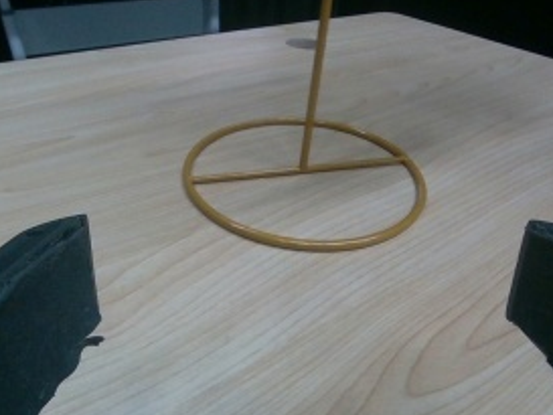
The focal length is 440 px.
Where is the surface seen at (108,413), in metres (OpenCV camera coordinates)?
(-0.061, 0.075, 0.155)

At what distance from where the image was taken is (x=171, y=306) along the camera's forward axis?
0.198 metres

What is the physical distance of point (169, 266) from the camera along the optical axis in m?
0.219

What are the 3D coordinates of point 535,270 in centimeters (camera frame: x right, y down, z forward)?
(5.0, 1.2, 8.6)

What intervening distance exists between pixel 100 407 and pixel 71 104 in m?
0.290

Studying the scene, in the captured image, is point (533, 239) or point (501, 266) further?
point (501, 266)

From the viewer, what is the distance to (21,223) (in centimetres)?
23.8

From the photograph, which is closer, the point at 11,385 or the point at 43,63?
the point at 11,385

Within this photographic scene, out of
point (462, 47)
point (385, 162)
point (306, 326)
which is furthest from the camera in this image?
point (462, 47)

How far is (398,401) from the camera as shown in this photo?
167 mm

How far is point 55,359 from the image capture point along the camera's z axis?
0.072 metres

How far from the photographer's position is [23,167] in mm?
286

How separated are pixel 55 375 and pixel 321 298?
0.149m

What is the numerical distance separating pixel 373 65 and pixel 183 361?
0.421 meters

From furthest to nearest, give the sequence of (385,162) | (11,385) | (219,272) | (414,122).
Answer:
(414,122)
(385,162)
(219,272)
(11,385)

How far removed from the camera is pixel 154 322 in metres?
0.190

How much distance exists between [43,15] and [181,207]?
62.28 inches

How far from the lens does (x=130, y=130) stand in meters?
0.338

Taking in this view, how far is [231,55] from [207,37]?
0.078 metres

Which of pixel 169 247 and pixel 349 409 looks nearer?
pixel 349 409

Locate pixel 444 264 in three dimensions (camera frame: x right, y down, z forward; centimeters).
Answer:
(8.9, 3.0, 23.5)

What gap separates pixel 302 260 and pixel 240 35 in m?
0.432

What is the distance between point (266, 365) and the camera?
176 mm
